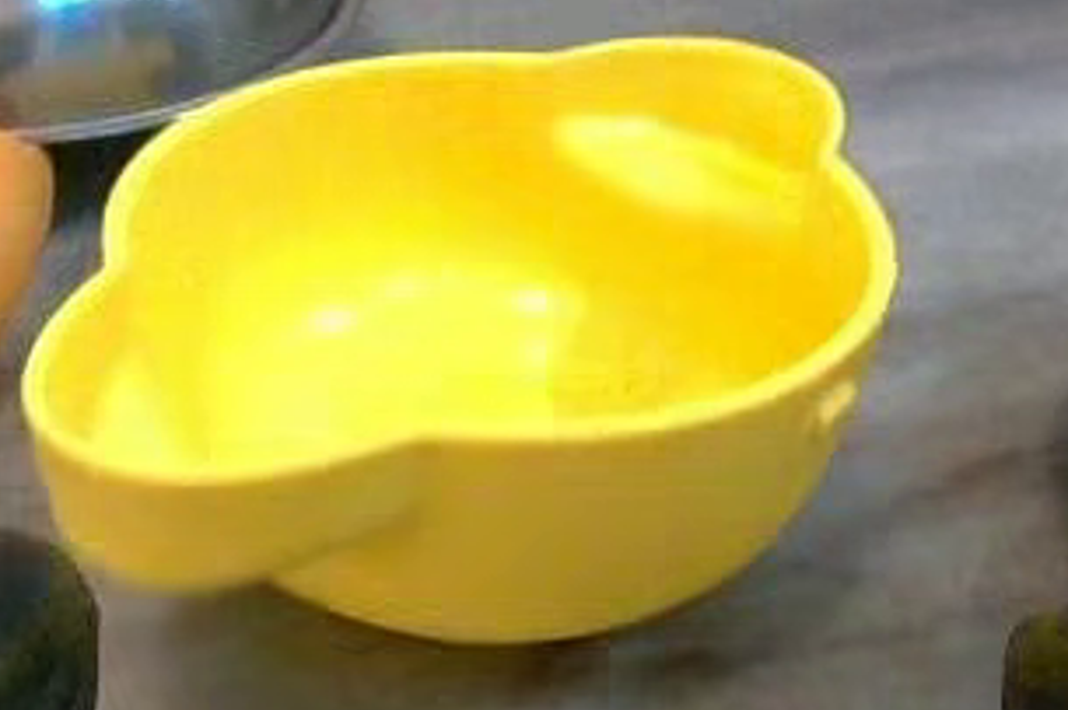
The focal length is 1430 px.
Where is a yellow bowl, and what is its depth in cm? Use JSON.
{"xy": [477, 334], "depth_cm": 23.8}
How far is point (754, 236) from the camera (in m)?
0.218
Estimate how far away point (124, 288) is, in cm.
18.2
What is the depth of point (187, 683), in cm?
19.7
